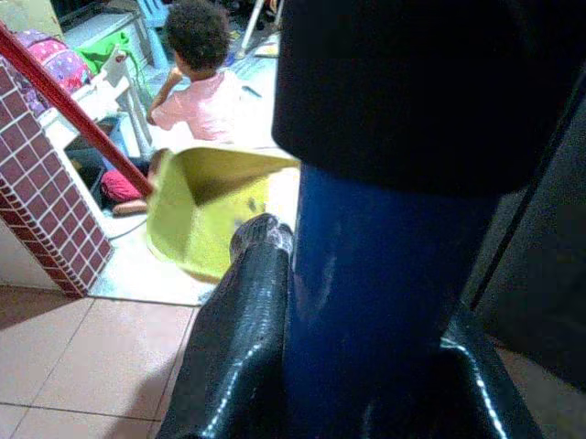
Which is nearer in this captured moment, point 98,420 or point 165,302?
point 98,420

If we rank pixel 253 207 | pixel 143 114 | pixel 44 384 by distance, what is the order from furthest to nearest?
pixel 143 114 → pixel 44 384 → pixel 253 207

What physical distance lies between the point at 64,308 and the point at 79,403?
287mm

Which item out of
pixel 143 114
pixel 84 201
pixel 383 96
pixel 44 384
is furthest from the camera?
pixel 143 114

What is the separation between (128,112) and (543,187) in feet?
4.24

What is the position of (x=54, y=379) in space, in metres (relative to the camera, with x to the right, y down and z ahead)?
(-0.567, 0.394, 0.885)

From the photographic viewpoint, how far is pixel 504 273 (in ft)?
2.50

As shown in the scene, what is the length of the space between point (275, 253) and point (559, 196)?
2.281 ft

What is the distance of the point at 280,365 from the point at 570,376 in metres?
1.02

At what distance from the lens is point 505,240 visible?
0.73 metres

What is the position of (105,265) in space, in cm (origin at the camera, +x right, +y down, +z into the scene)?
(-56.8, 15.8, 112.9)

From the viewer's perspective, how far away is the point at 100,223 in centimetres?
117.8

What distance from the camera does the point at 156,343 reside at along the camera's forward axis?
3.066ft

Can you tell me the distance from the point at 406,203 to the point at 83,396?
3.400 ft

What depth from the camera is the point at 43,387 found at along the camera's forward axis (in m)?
0.87

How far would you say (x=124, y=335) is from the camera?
3.136 ft

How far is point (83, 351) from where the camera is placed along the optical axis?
0.93m

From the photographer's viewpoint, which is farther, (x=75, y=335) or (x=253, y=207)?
(x=75, y=335)

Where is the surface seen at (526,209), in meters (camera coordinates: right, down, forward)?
(0.414, -0.007, 0.662)

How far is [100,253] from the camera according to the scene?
1101 mm

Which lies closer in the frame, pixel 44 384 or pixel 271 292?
pixel 271 292

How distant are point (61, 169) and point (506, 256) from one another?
1.05 metres

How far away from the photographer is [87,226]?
104.5 cm
